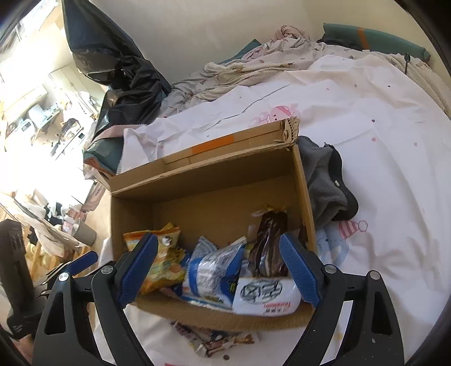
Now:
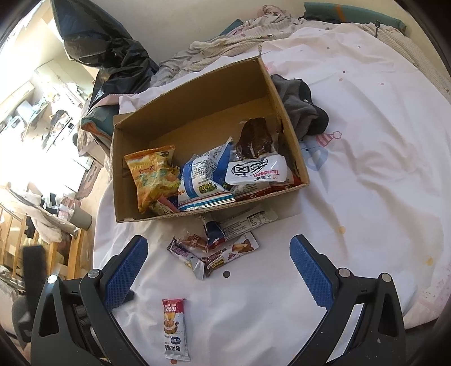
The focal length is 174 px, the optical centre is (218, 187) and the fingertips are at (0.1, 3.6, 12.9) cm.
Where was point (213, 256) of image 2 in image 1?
[215, 346]
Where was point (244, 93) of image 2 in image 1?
[266, 174]
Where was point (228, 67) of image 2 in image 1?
[251, 155]
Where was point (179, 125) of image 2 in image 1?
[186, 196]
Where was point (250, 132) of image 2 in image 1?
[267, 237]
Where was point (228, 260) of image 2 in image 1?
[229, 348]
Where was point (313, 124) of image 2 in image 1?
[339, 213]
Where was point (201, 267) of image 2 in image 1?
[203, 350]
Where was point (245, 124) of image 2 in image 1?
[262, 218]
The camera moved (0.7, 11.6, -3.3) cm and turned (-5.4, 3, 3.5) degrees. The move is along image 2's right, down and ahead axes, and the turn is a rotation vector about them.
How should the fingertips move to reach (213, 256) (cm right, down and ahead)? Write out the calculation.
Same point in image 1: (215, 346)
Lens distortion: too large to triangulate
Depth by eye ≈ 23.2 cm
Right of the camera ≈ -0.7 cm
Down from the camera ≈ 9.7 cm
From the fingertips = (right, down, depth) - fingertips = (-0.7, 9.7, 23.2) - (0.1, 3.6, 12.9) = (-0.8, 6.1, 10.3) cm
Would the fingertips close on that exact spot? no
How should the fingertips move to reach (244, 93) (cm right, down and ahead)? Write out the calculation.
Same point in image 1: (266, 174)
Lens distortion: too large to triangulate
Depth by eye ≈ 26.2 cm
Right of the camera ≈ 4.4 cm
Down from the camera ≈ -15.9 cm
From the fingertips = (right, down, depth) - fingertips = (4.4, -15.9, 26.2) - (0.1, 3.6, 12.9) = (4.3, -19.5, 13.3) cm
Would the fingertips close on that exact spot? no
